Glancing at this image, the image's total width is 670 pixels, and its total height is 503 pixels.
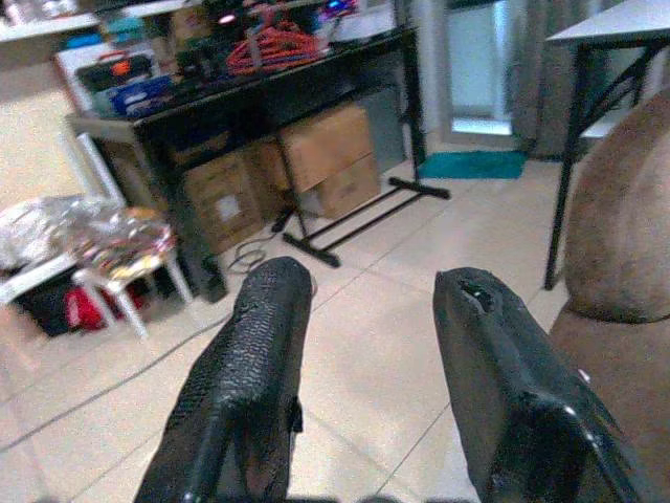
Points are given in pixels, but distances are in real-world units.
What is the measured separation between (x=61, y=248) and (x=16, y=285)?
0.170 metres

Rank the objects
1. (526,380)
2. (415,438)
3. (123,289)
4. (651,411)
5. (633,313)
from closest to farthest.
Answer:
(526,380) → (651,411) → (633,313) → (415,438) → (123,289)

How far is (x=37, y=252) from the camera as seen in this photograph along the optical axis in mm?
1411

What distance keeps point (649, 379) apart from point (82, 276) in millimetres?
1452

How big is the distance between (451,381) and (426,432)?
0.959 metres

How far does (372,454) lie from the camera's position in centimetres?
94.3

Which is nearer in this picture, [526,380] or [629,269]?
[526,380]

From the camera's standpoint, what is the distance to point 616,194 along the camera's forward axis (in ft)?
1.962

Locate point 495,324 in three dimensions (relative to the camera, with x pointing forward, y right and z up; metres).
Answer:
(0.072, 0.026, -0.012)

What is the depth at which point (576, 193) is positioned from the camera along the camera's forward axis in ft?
2.076

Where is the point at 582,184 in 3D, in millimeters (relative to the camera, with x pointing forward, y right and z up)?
(626, 355, 101)

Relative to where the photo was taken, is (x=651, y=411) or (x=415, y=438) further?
(x=415, y=438)

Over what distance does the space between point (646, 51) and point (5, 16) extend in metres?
1.845

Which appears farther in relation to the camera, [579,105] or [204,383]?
[579,105]

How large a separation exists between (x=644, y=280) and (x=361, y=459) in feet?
2.155

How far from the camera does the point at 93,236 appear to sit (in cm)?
123.8

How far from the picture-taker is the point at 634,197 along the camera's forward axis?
59.1 cm

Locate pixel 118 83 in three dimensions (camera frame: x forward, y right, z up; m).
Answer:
(1.454, -0.768, 0.587)

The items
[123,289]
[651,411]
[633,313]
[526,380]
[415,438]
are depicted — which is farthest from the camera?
[123,289]

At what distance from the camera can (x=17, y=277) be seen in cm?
136.2

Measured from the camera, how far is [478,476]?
0.245 ft

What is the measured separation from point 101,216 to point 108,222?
2.37 inches

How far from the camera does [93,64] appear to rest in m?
1.435
